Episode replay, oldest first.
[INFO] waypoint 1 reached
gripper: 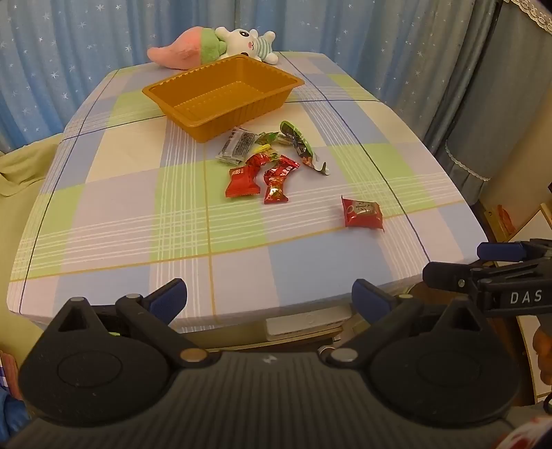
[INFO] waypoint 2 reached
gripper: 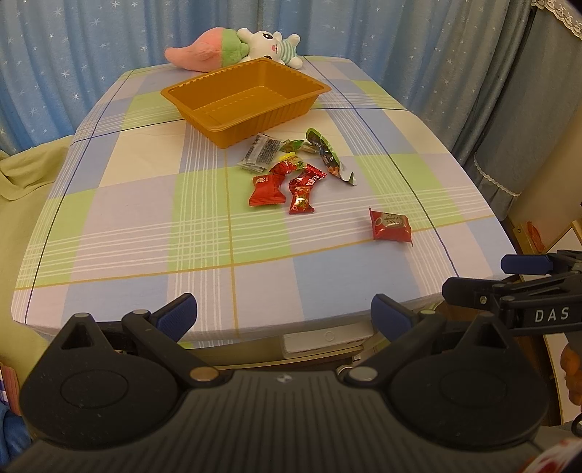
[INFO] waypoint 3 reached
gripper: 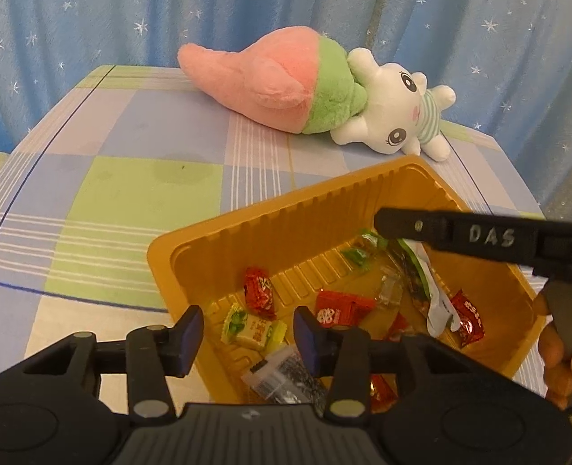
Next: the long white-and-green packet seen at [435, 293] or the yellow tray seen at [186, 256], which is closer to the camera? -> the yellow tray
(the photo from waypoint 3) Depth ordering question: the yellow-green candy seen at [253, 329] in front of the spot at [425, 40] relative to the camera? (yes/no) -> yes
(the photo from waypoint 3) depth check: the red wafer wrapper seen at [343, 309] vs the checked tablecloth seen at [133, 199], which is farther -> the checked tablecloth
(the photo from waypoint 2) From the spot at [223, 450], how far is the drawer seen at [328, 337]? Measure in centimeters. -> about 74.3 cm
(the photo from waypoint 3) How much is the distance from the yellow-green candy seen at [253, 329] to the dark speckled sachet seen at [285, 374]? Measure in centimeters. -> about 4.3 cm
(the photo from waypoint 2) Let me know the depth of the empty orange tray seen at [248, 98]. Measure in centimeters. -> about 55.2 cm
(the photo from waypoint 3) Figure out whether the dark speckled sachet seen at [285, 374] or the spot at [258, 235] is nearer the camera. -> the dark speckled sachet seen at [285, 374]
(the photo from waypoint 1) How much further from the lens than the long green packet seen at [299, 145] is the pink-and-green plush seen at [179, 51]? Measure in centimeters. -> about 14.9 cm
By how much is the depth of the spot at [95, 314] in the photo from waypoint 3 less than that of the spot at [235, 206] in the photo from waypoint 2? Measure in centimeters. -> 14.3 cm
